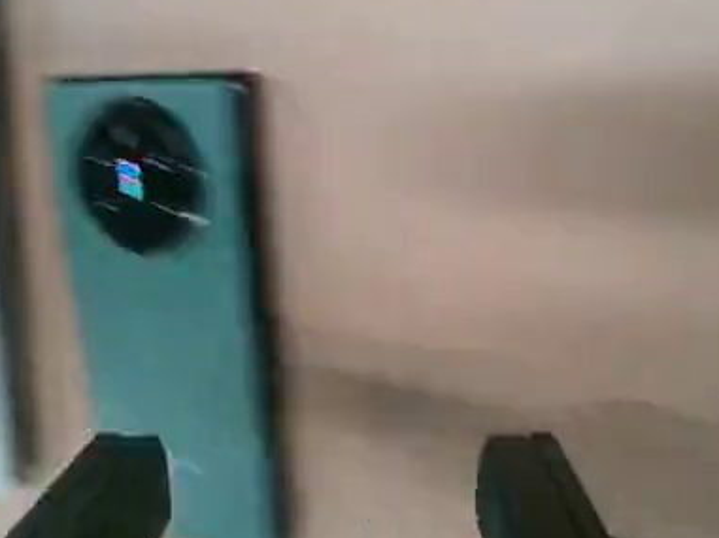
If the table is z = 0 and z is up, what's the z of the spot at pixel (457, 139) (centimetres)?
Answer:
0.0 centimeters
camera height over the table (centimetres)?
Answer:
17.7 centimeters
